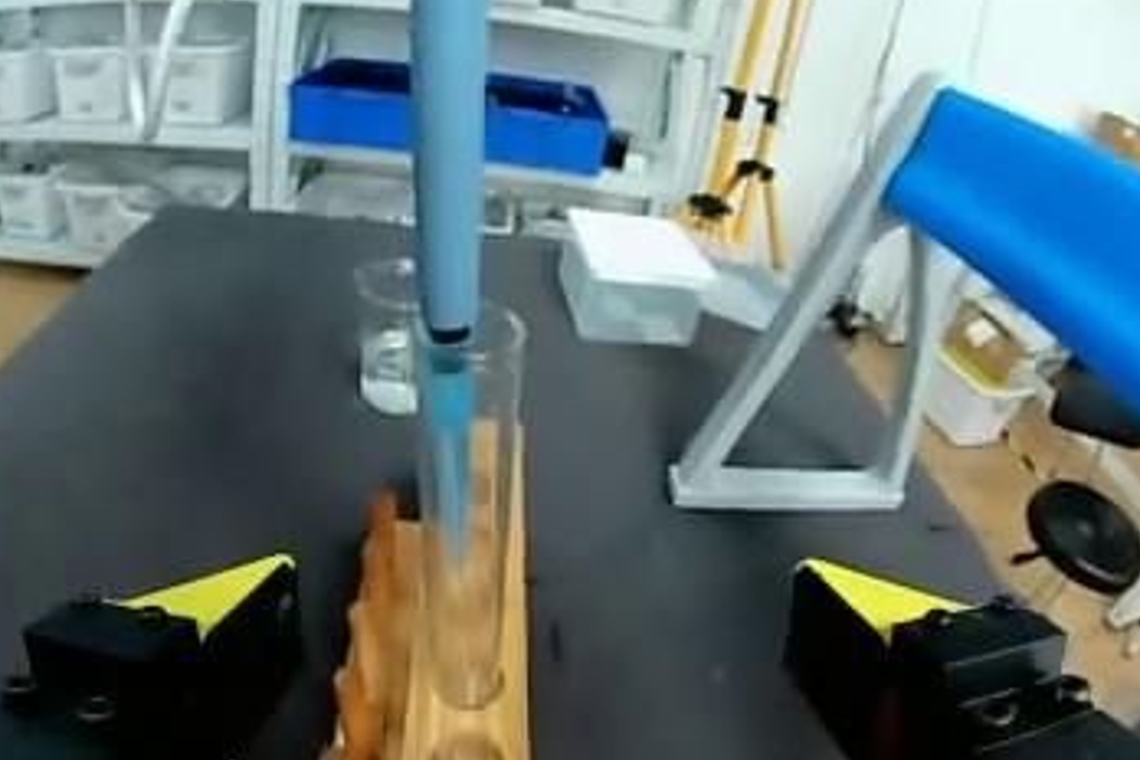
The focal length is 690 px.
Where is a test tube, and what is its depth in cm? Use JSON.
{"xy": [476, 437], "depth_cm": 13.2}
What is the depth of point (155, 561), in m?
0.29
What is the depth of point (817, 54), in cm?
222.7
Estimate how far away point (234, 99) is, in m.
1.80
